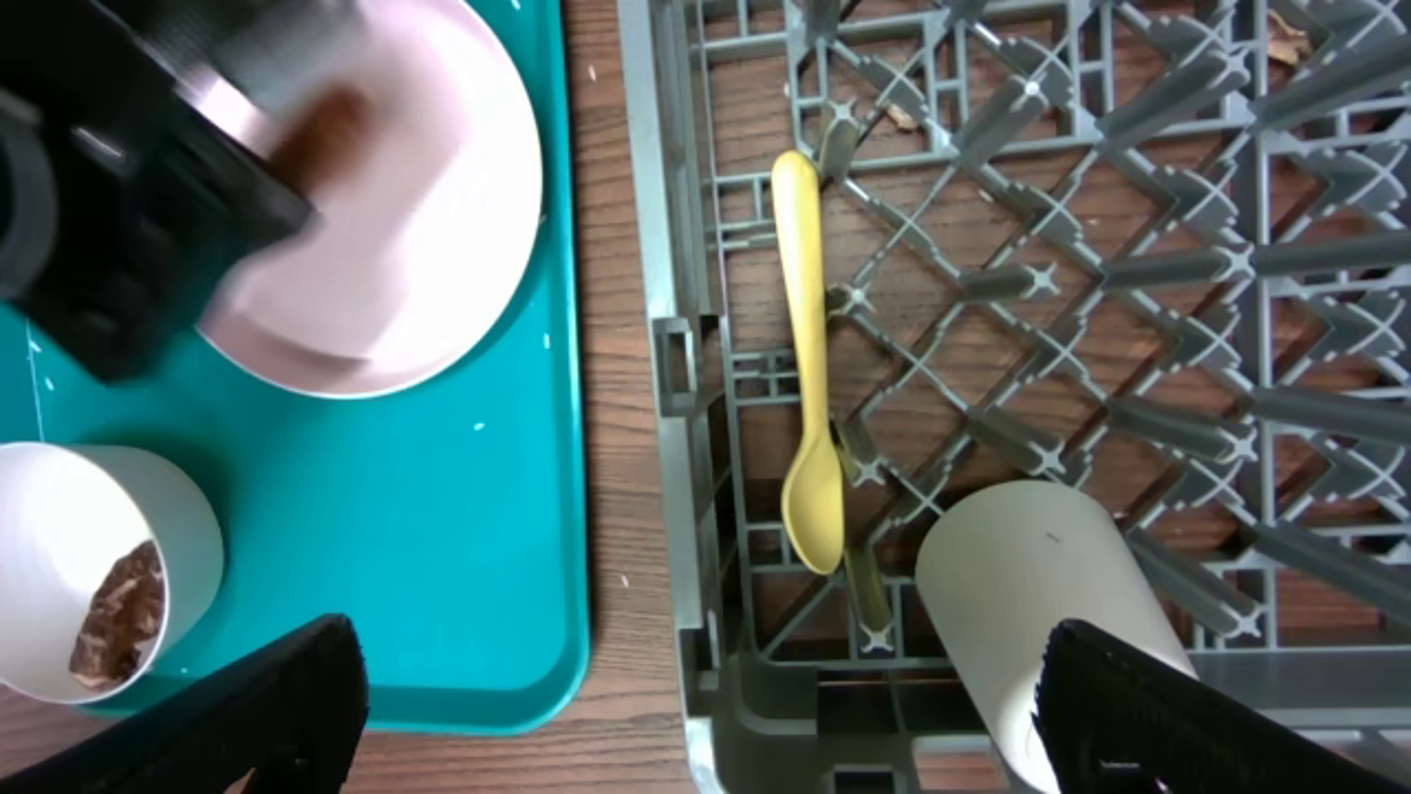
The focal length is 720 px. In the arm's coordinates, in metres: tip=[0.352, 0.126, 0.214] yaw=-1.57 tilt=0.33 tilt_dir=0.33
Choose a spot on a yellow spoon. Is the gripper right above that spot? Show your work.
Yellow spoon: pixel (816, 473)
Spot straight below the gripper: (755, 419)
Offset right in the picture ≈ 0.024 m
Offset up in the picture ≈ -0.015 m
Picture right, in the arm's axes = (cos(yaw), sin(yaw)) = (cos(-1.57), sin(-1.57)) = (0.001, -1.000)
Picture up, in the arm's axes = (-sin(yaw), cos(yaw)) = (1.000, 0.001)
Move = offset right × picture right + offset up × picture up = 0.024 × (0.001, -1.000) + (-0.015) × (1.000, 0.001) = (-0.015, -0.024) m
Target = tip + move = (0.352, 0.126) + (-0.015, -0.024) = (0.337, 0.102) m
Distance to move = √((-0.015)² + (-0.024)²) = 0.028 m
Lined up (within 0.02 m)? 0.028 ≥ 0.02, so no
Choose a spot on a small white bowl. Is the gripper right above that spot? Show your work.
Small white bowl: pixel (67, 541)
Spot straight below the gripper: (755, 419)
Offset right in the picture ≈ -0.336 m
Offset up in the picture ≈ -0.069 m
Picture right, in the arm's axes = (cos(yaw), sin(yaw)) = (cos(-1.57), sin(-1.57)) = (0.001, -1.000)
Picture up, in the arm's axes = (-sin(yaw), cos(yaw)) = (1.000, 0.001)
Move = offset right × picture right + offset up × picture up = -0.336 × (0.001, -1.000) + (-0.069) × (1.000, 0.001) = (-0.069, 0.336) m
Target = tip + move = (0.352, 0.126) + (-0.069, 0.336) = (0.283, 0.462) m
Distance to move = √((-0.069)² + 0.336²) = 0.343 m
Lined up (within 0.02 m)? 0.343 ≥ 0.02, so no
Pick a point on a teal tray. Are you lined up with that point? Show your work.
Teal tray: pixel (400, 499)
Spot straight below the gripper: (755, 419)
Offset right in the picture ≈ -0.166 m
Offset up in the picture ≈ -0.044 m
Picture right, in the arm's axes = (cos(yaw), sin(yaw)) = (cos(-1.57), sin(-1.57)) = (0.001, -1.000)
Picture up, in the arm's axes = (-sin(yaw), cos(yaw)) = (1.000, 0.001)
Move = offset right × picture right + offset up × picture up = -0.166 × (0.001, -1.000) + (-0.044) × (1.000, 0.001) = (-0.044, 0.166) m
Target = tip + move = (0.352, 0.126) + (-0.044, 0.166) = (0.308, 0.292) m
Distance to move = √((-0.044)² + 0.166²) = 0.172 m
Lined up (within 0.02 m)? 0.172 ≥ 0.02, so no
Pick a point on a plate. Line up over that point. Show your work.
Plate: pixel (360, 307)
Spot straight below the gripper: (755, 419)
Offset right in the picture ≈ -0.180 m
Offset up in the picture ≈ 0.046 m
Picture right, in the arm's axes = (cos(yaw), sin(yaw)) = (cos(-1.57), sin(-1.57)) = (0.001, -1.000)
Picture up, in the arm's axes = (-sin(yaw), cos(yaw)) = (1.000, 0.001)
Move = offset right × picture right + offset up × picture up = -0.180 × (0.001, -1.000) + 0.046 × (1.000, 0.001) = (0.046, 0.180) m
Target = tip + move = (0.352, 0.126) + (0.046, 0.180) = (0.398, 0.306) m
Distance to move = √(0.046² + 0.180²) = 0.186 m
Lined up before the move (within 0.02 m)? 0.186 ≥ 0.02, so no
